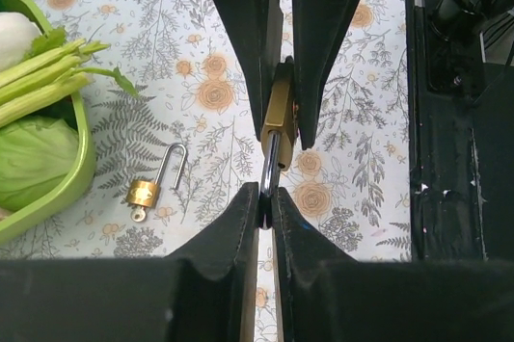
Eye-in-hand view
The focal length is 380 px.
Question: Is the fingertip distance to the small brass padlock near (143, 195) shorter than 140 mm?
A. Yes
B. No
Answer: B. No

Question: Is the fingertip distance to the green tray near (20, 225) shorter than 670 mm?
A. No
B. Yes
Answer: B. Yes

